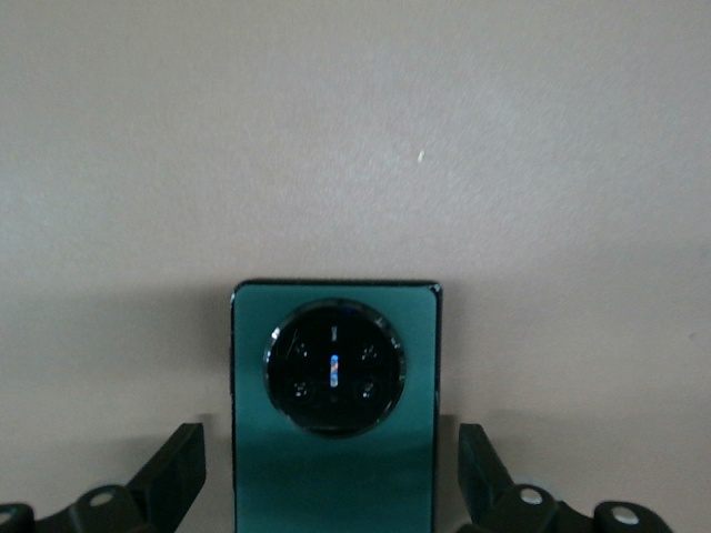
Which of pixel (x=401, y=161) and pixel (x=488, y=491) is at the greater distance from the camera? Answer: pixel (x=401, y=161)
